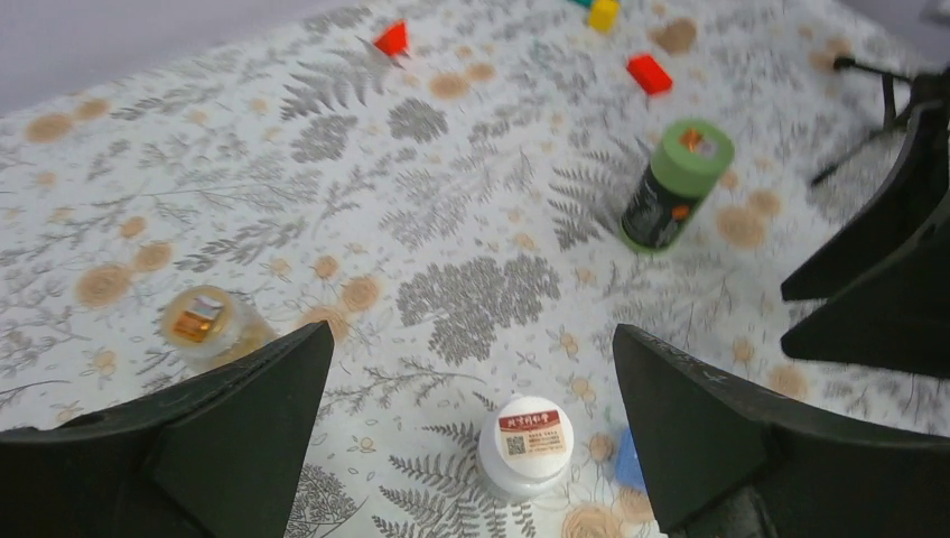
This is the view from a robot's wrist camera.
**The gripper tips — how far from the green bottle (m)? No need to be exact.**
roughly 0.24 metres

